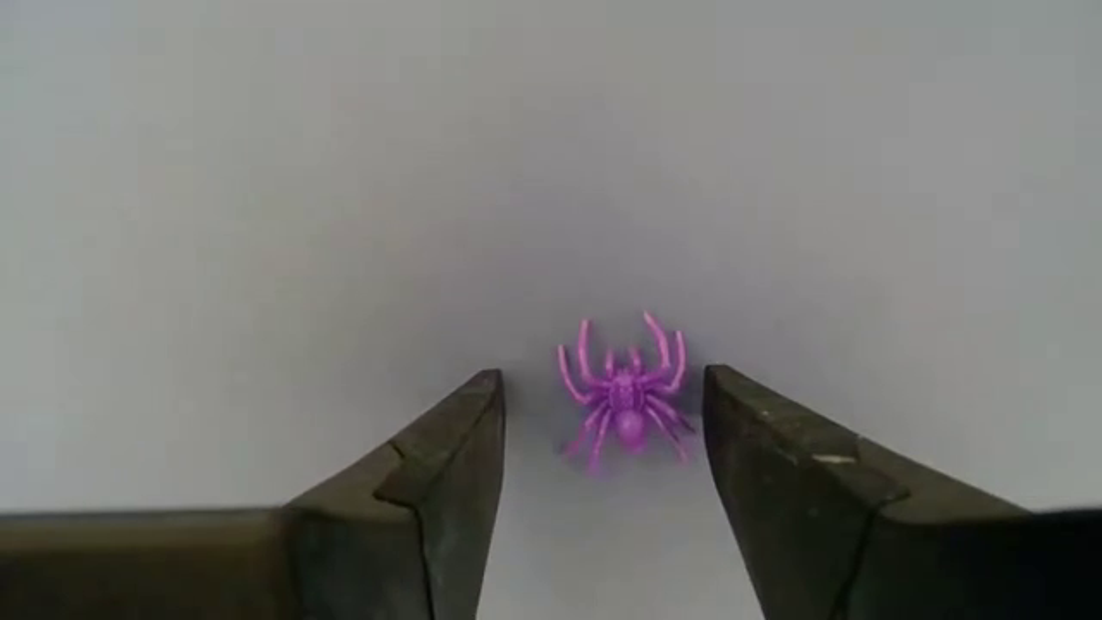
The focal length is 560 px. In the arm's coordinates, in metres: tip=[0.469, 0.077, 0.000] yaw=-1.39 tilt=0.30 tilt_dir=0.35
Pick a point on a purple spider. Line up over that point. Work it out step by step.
Purple spider: pixel (622, 395)
Going straight down, the gripper lands at: (603, 404)
Offset right in the picture ≈ 0.003 m
Offset up in the picture ≈ 0.002 m
Picture right, in the arm's axes = (cos(yaw), sin(yaw)) = (cos(-1.39), sin(-1.39)) = (0.180, -0.984)
Picture up, in the arm's axes = (-sin(yaw), cos(yaw)) = (0.984, 0.180)
Move = offset right × picture right + offset up × picture up = 0.003 × (0.180, -0.984) + 0.002 × (0.984, 0.180) = (0.003, -0.003) m
Target = tip + move = (0.469, 0.077) + (0.003, -0.003) = (0.472, 0.074) m
Length of the move = √(0.003² + (-0.003)²) = 0.004 m
Lined up already (within 0.02 m)? 0.004 < 0.02, so yes
